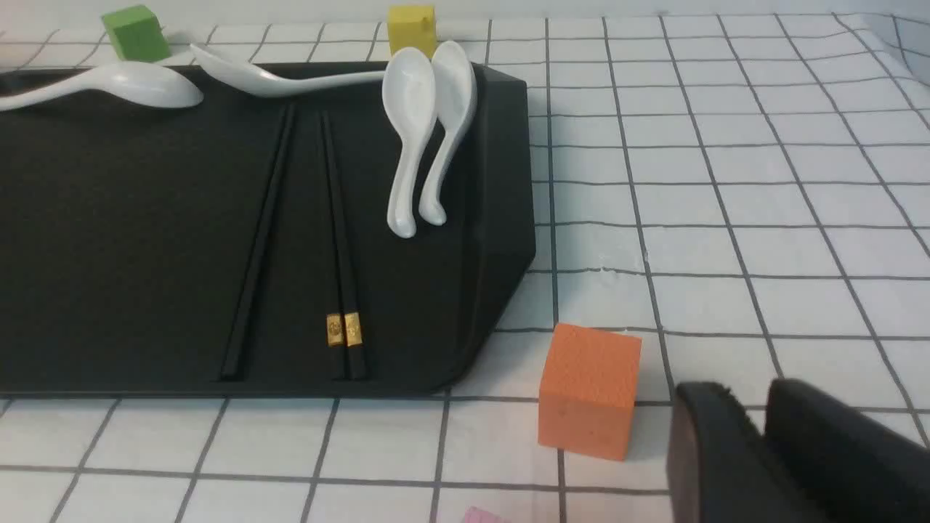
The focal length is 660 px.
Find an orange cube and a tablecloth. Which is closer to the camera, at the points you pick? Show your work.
Orange cube: at (589, 388), depth ≈ 23.6 cm
Tablecloth: at (727, 181), depth ≈ 37.5 cm
Depths: 23.6 < 37.5
Answer: orange cube
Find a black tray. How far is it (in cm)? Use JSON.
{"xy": [108, 219], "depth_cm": 38.2}
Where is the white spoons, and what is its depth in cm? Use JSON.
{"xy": [411, 130], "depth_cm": 39.1}
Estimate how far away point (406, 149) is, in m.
0.380
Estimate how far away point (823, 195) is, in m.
0.359
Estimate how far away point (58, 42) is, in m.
0.586
